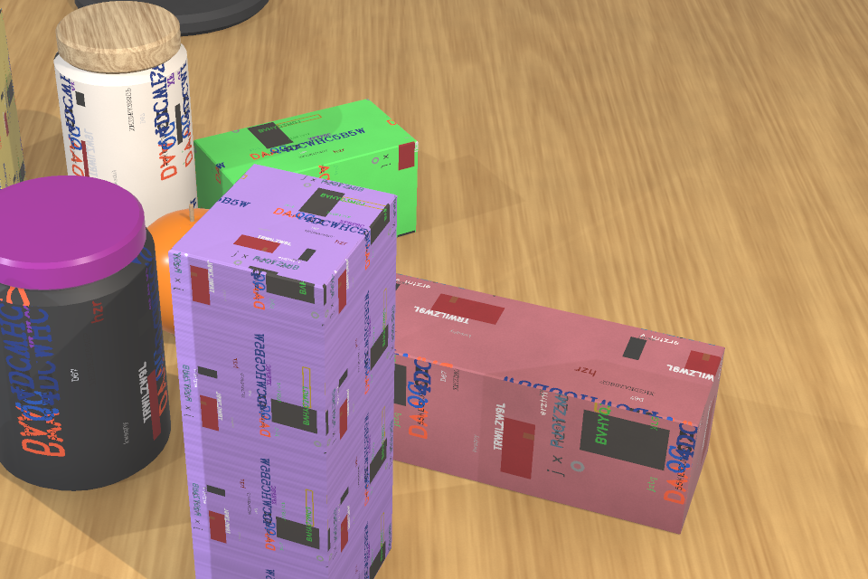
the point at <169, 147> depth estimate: 87cm.
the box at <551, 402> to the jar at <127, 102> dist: 30cm.
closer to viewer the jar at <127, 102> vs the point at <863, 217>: The jar at <127, 102>.
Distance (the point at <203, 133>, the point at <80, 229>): 37cm.
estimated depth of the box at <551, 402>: 73cm.
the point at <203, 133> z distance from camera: 107cm.
